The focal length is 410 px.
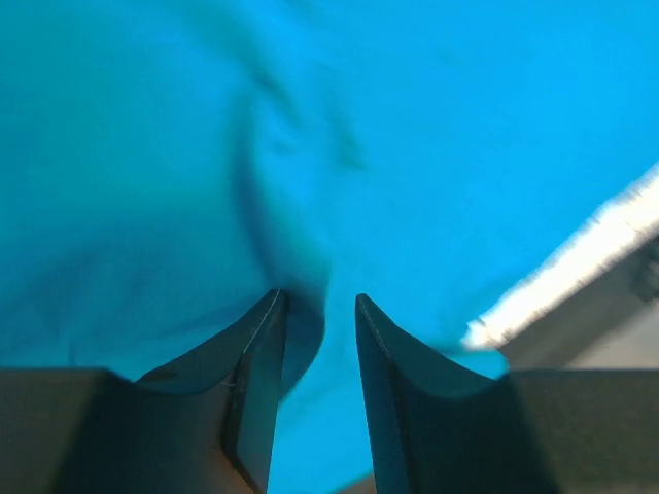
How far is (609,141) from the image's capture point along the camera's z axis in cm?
26.2

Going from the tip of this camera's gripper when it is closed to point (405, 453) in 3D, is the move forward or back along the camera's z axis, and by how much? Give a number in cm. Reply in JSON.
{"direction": "back", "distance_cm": 9.0}

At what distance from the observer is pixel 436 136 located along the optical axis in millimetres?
191

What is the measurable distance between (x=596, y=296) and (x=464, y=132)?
0.869 feet

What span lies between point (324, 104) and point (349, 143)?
2.1cm

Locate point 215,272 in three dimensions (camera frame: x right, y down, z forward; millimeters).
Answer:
(-43, 9, 164)

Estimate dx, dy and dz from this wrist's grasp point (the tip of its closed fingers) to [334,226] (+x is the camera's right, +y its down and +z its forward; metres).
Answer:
(0.007, -0.029, 0.036)

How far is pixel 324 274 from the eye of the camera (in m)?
0.19

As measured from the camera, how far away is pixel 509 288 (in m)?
0.28

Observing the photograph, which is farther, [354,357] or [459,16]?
[354,357]

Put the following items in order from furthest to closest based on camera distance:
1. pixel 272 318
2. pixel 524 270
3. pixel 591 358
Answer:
pixel 591 358 > pixel 524 270 > pixel 272 318

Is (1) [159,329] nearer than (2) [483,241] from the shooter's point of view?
Yes

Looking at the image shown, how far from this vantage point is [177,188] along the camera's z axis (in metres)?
0.14

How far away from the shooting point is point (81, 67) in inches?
4.51

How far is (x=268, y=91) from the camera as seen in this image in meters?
0.14

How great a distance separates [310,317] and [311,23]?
0.12 meters

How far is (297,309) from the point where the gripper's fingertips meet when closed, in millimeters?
39

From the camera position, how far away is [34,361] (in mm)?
147

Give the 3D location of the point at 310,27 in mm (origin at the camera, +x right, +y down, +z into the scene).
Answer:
(-4, -78, 141)

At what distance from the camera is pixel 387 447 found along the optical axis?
0.07 metres

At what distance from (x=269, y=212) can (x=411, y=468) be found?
0.378 feet

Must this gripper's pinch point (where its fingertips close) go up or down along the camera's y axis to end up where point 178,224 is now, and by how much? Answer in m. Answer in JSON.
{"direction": "up", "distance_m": 0.028}

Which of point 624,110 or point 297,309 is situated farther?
point 624,110

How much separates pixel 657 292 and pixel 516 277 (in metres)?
0.27

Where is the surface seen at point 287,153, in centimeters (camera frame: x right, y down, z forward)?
(-1.3, -3.8, 15.8)

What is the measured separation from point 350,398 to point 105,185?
0.18 m

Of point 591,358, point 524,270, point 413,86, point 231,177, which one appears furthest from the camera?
point 591,358
